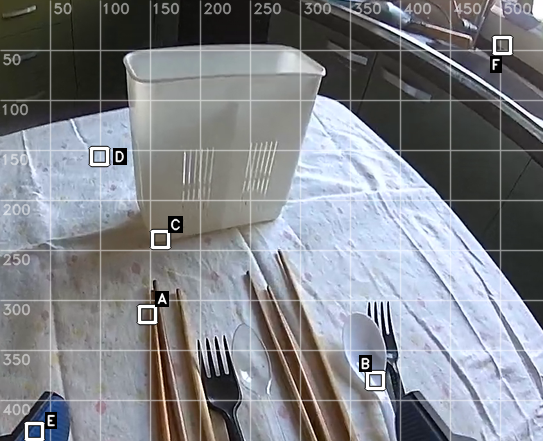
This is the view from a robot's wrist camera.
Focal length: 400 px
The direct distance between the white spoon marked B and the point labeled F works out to 125.0 cm.
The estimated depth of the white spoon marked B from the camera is 28.5 cm.
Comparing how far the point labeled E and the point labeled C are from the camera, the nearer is the point labeled E.
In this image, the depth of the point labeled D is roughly 43.3 cm.
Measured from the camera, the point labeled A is 29.3 cm away.
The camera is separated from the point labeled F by 104.8 cm.
